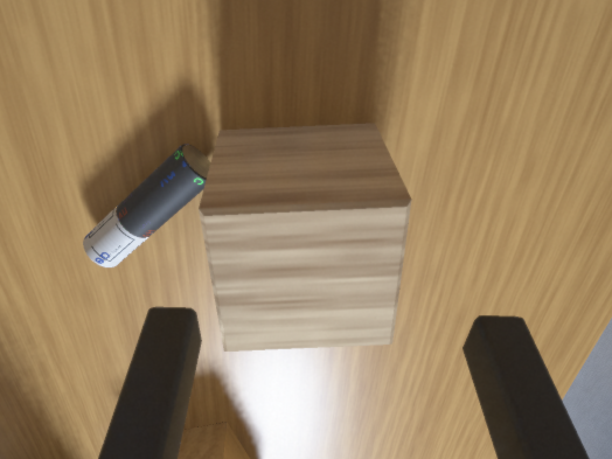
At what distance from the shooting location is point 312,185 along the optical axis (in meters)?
0.11

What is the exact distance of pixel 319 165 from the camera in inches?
4.58

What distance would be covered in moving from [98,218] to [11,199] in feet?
0.09

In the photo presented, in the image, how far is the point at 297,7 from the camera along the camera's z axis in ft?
0.39

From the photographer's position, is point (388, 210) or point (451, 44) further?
point (451, 44)

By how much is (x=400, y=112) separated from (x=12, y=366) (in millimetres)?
193

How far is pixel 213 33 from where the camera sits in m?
0.12

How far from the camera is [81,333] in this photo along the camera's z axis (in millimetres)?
186

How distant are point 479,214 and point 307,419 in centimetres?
13.5

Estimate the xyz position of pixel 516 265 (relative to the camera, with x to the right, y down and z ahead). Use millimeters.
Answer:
(81, 14, 177)

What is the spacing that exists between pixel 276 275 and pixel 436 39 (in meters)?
0.08

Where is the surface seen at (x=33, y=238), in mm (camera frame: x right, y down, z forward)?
(-97, 3, 157)

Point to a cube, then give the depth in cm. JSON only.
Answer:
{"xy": [305, 236], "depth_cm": 10.5}

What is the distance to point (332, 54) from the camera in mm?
128

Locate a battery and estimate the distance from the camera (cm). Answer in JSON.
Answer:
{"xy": [148, 207], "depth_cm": 13.6}

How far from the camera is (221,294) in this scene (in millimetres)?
113

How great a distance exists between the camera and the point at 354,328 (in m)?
0.12
